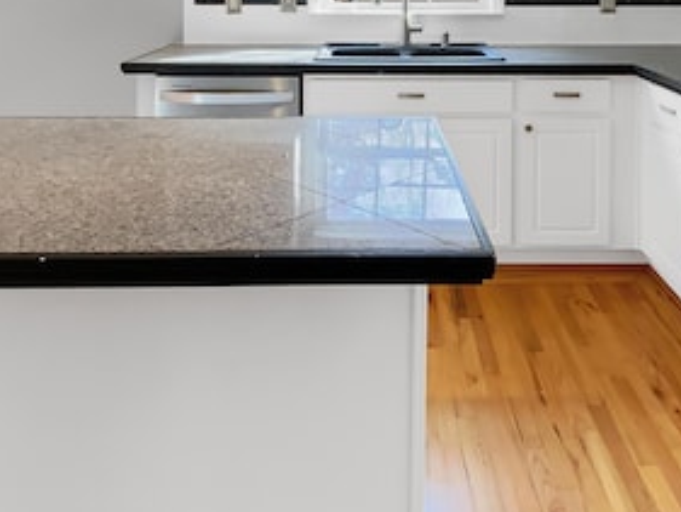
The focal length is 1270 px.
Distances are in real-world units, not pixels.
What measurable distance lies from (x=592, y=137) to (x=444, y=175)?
2.92 metres

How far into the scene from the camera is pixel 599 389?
12.3ft

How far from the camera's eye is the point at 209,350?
1.85 meters

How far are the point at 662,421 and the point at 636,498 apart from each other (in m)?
0.58

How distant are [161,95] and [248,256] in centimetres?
330

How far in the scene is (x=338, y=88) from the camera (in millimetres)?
4876

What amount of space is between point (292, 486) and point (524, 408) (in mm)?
1805

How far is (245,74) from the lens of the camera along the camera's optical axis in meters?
4.82

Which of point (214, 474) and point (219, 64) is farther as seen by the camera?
point (219, 64)

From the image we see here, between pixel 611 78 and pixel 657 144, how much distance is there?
419 mm

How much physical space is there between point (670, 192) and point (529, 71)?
779 millimetres

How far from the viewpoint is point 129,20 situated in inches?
220

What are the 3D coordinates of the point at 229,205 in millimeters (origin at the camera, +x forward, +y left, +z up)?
(1884, 164, 75)

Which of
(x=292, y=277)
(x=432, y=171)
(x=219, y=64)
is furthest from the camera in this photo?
(x=219, y=64)

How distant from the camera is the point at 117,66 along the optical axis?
5.62 metres

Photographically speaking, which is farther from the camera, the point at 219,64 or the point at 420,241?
the point at 219,64

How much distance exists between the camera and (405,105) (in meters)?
4.90

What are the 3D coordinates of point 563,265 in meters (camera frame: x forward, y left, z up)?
(5.22, -0.92, -0.04)

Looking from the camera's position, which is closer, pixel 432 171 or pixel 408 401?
pixel 408 401

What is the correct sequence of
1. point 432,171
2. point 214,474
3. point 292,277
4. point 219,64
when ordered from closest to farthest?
point 292,277
point 214,474
point 432,171
point 219,64

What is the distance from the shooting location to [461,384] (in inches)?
150

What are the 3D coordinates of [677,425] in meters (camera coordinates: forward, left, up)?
(3.42, -0.91, -0.46)

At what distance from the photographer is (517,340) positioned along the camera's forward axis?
429 cm
